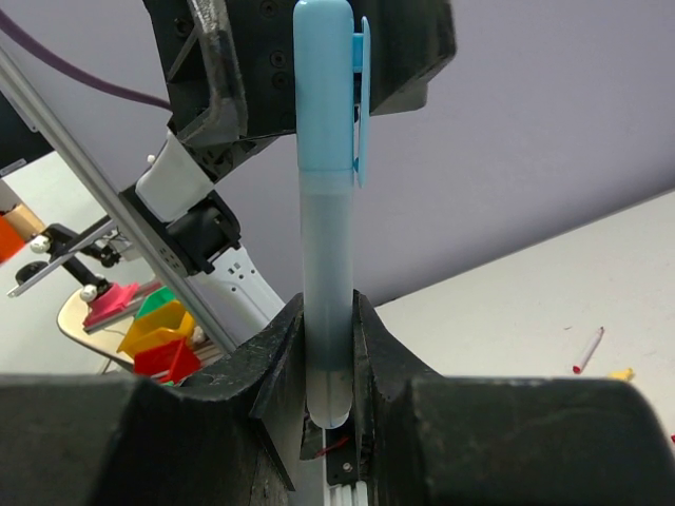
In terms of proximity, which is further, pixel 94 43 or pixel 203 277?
pixel 94 43

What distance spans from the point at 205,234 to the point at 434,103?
446 millimetres

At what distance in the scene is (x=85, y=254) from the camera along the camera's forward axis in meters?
1.27

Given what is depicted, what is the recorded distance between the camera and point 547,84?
2.323 feet

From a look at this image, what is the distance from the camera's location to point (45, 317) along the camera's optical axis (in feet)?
7.58

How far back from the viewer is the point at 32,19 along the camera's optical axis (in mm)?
597

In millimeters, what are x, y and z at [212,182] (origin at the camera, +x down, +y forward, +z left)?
(-60, 363, 117)

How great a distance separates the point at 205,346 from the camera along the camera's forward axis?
970 millimetres

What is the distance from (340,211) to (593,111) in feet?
2.64

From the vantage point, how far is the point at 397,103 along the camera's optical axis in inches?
5.14

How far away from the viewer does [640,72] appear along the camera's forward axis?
710 millimetres

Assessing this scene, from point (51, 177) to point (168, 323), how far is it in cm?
214.3

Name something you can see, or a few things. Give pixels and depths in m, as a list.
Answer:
- light blue cap (325, 84): 0.098 m
- pale blue pen (322, 263): 0.113 m

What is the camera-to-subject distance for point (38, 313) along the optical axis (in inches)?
89.67

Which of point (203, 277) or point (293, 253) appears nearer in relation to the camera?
point (203, 277)

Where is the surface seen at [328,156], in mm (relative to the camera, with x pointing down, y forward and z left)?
(-24, 104, 4)

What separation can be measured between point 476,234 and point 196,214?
0.56 m

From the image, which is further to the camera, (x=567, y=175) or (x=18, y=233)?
(x=18, y=233)
